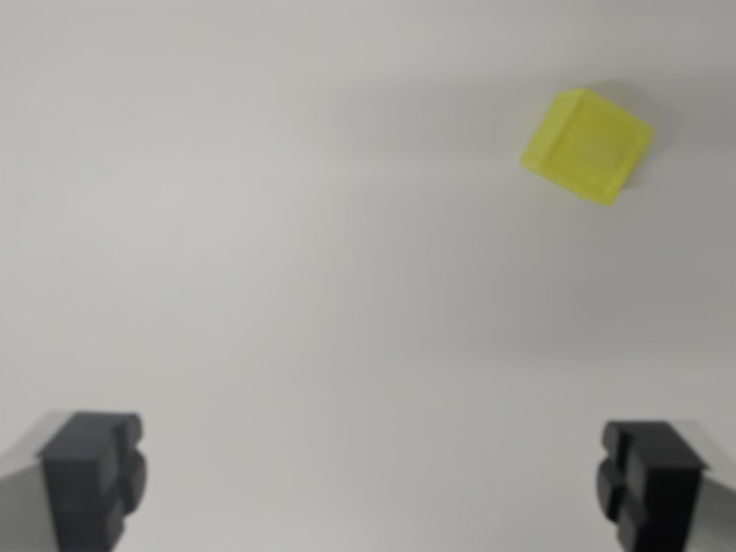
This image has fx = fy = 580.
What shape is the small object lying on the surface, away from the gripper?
It is shaped like a cube.
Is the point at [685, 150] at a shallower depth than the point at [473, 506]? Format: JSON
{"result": true}
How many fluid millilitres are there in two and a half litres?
There are 2,500 millilitres in two and a half litres.
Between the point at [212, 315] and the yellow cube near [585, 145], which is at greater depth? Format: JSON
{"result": "point at [212, 315]"}
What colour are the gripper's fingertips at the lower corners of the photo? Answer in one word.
Black
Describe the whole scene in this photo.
A plain, pale grey surface fills most of the view, with soft shadows across it. A single small yellow cube sits towards the upper right, and the two dark fingers of a gripper show at the lower left and lower right corners.
